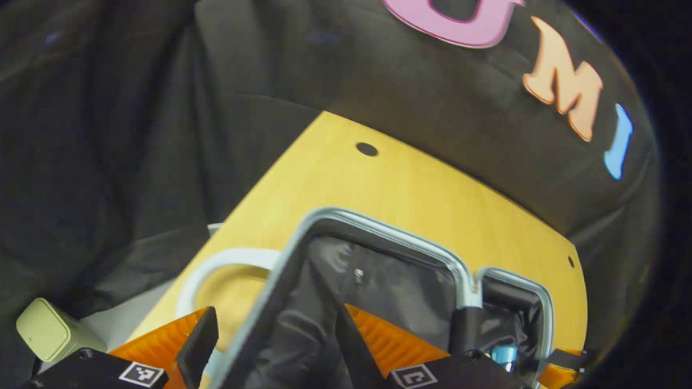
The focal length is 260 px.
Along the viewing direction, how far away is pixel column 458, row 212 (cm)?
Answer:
49.8cm
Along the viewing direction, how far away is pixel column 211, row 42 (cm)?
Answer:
44.4cm
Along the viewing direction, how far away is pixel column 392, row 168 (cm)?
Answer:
52.7cm
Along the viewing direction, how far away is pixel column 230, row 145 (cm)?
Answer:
68.6cm
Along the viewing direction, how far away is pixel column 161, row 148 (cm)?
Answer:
50.8cm
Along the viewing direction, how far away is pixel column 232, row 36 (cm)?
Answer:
45.3cm
